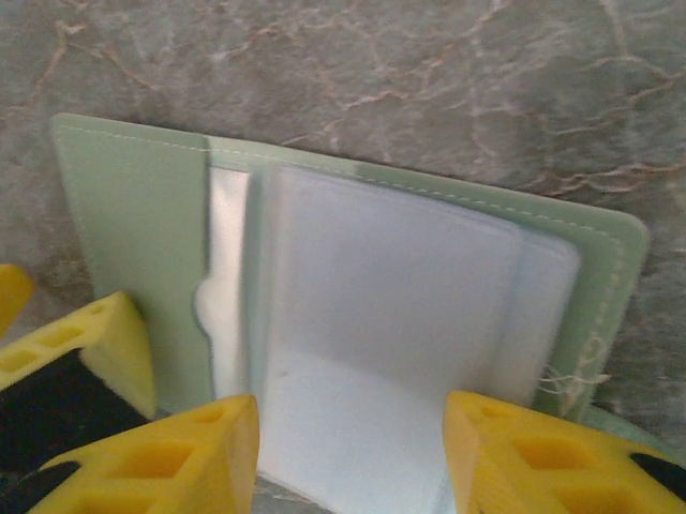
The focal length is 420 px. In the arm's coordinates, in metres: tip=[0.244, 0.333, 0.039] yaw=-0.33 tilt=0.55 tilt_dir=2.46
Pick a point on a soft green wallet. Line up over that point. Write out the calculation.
Soft green wallet: at (134, 177)
Going straight down, the gripper lands at: (383, 373)
Error right in the image ≈ -0.084 m
Error up in the image ≈ 0.046 m
Image right, in the arm's axes = (cos(yaw), sin(yaw)) = (cos(-0.33), sin(-0.33)) = (0.946, -0.324)
Image up, in the arm's axes = (-sin(yaw), cos(yaw)) = (0.324, 0.946)
Move = error right * image right + error up * image up = -0.084 * (0.946, -0.324) + 0.046 * (0.324, 0.946) = (-0.065, 0.071) m
Goal = tip + move = (0.244, 0.333) + (-0.065, 0.071) = (0.179, 0.404) m
Distance to move = sqrt((-0.065)^2 + 0.071^2) = 0.096 m
Lined up before moving (within 0.02 m)? 0.096 >= 0.02, so no
